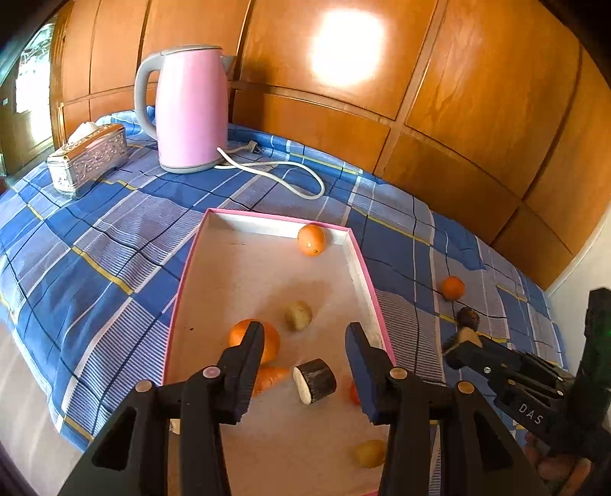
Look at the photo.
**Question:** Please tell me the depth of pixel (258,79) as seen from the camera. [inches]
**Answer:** Roughly 16 in.

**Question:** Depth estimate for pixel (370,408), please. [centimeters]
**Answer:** That's 7 cm.

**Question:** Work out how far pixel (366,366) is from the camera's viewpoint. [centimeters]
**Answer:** Estimated at 8 cm.

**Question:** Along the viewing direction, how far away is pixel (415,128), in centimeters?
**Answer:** It's 39 cm away.

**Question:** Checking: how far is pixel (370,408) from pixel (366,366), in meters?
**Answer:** Roughly 0.02 m.

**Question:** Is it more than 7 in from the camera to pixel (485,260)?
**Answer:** Yes.

